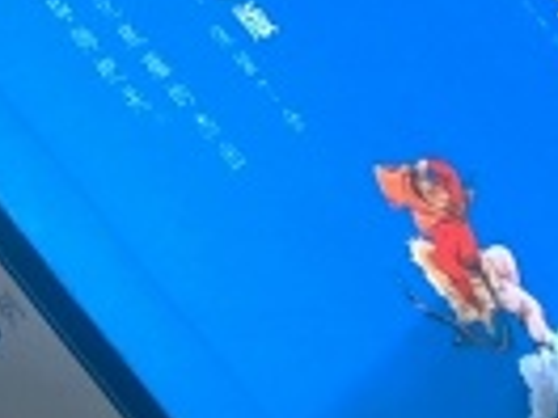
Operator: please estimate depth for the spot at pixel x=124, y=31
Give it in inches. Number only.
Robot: 3.4
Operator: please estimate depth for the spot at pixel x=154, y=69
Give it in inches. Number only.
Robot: 3.4
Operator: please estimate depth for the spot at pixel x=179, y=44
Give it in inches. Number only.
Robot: 3.5
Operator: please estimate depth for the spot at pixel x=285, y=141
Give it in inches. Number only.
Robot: 3.6
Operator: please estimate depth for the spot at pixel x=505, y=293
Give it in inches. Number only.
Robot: 4.2
